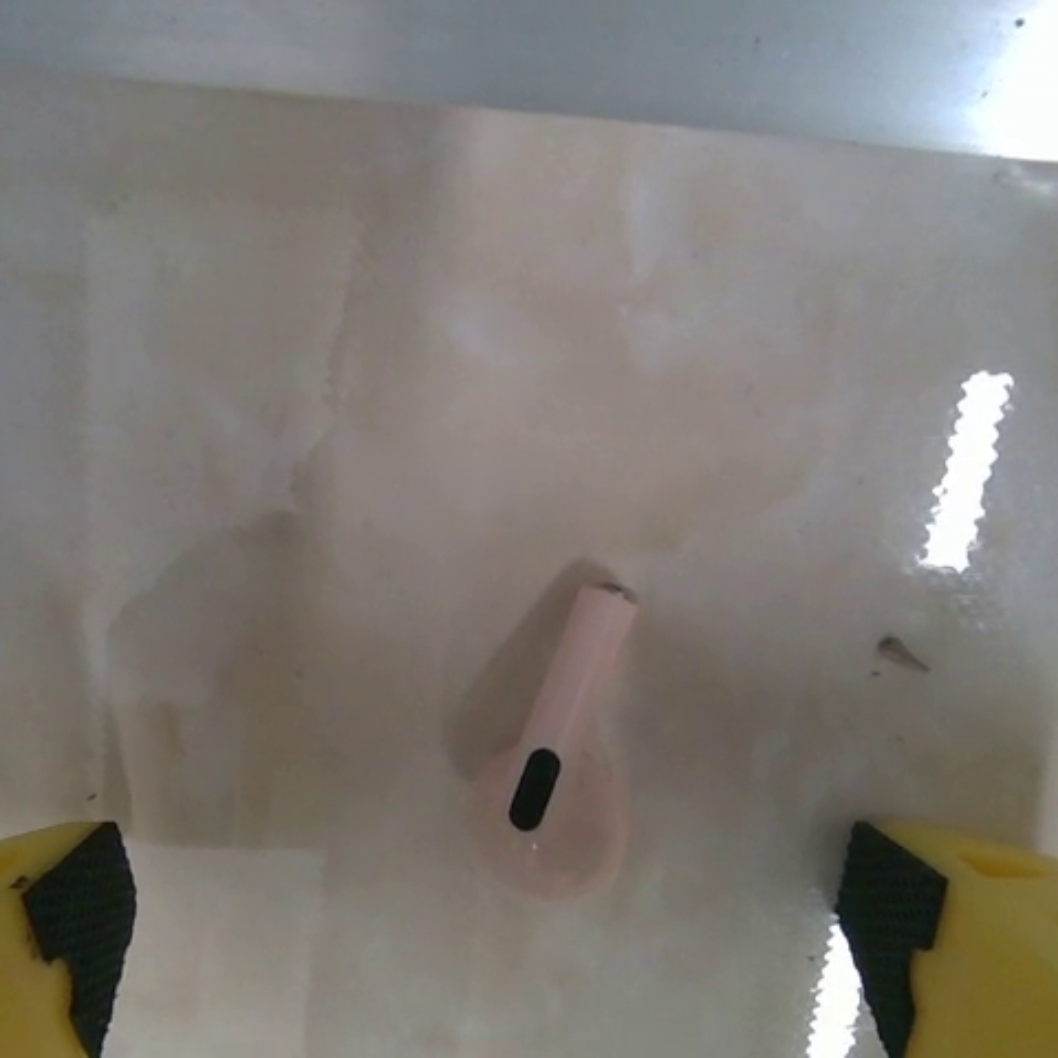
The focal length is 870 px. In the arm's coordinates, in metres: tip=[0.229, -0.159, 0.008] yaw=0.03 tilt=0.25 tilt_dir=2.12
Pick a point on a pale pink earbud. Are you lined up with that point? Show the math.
Pale pink earbud: at (556, 761)
Spot straight below the gripper: (493, 852)
Error right in the picture ≈ 0.007 m
Error up in the picture ≈ 0.015 m
Picture right, in the arm's axes = (cos(yaw), sin(yaw)) = (cos(0.03), sin(0.03)) = (1.000, 0.030)
Picture up, in the arm's axes = (-sin(yaw), cos(yaw)) = (-0.030, 1.000)
Move = error right * picture right + error up * picture up = 0.007 * (1.000, 0.030) + 0.015 * (-0.030, 1.000) = (0.007, 0.015) m
New position = tip + move = (0.229, -0.159) + (0.007, 0.015) = (0.236, -0.144) m
Length of the move = sqrt(0.007^2 + 0.015^2) = 0.017 m
Lined up (within 0.02 m)? 0.017 < 0.02, so yes
